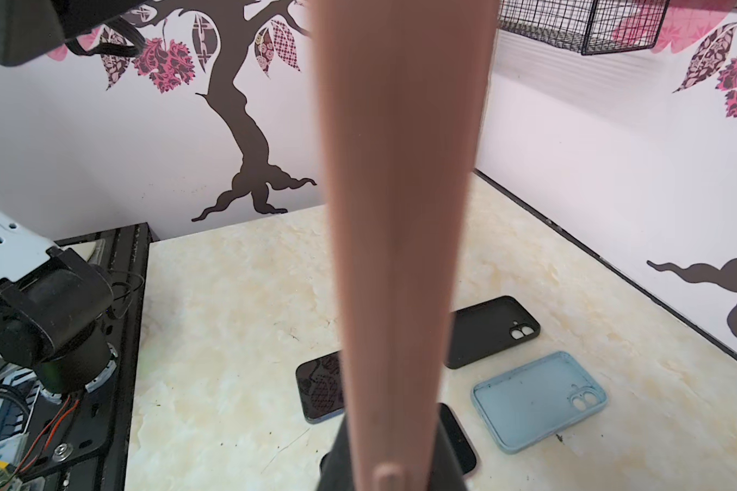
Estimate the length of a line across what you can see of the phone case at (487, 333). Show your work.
Actual size ≈ 7.0 cm
Opposite edges: (476, 304), (495, 353)
Size in the image = √((495 − 476)² + (353 − 304)²) = 53 px
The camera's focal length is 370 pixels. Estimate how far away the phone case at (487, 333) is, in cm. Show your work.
Depth = focal length × actual size / size in the image = 370 × 7.0 / 53 = 48.9 cm
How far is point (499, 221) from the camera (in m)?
0.739
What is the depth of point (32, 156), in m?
0.580
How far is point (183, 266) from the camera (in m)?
0.593
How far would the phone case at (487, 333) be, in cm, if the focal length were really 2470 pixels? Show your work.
Depth = focal length × actual size / size in the image = 2470 × 7.0 / 53 = 326.2 cm
